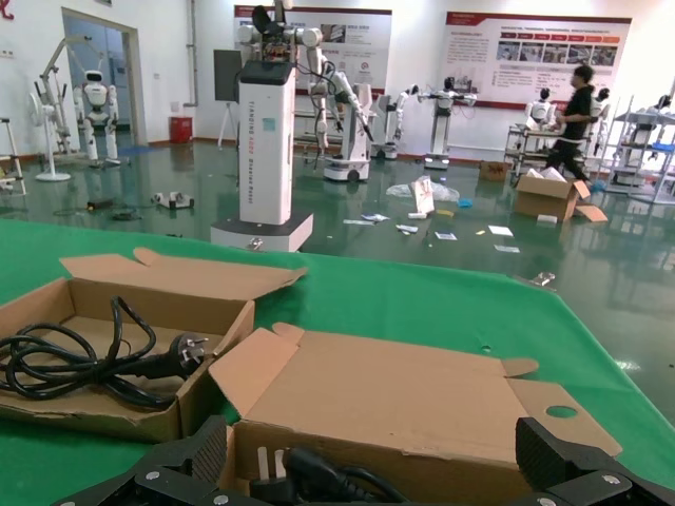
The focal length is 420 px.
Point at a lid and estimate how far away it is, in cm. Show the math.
Position in the image: (191, 276)
Opposite edges: (64, 258), (285, 286)
Size in the image = √((285 - 64)² + (286 - 258)²) = 223 px
True size ≈ 30.8 cm
Depth = focal length · true size / size in the image = 420 · 30.8 / 223 = 58.0 cm
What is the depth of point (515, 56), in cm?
606.7
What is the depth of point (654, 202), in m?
5.411
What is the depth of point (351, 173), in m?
5.478
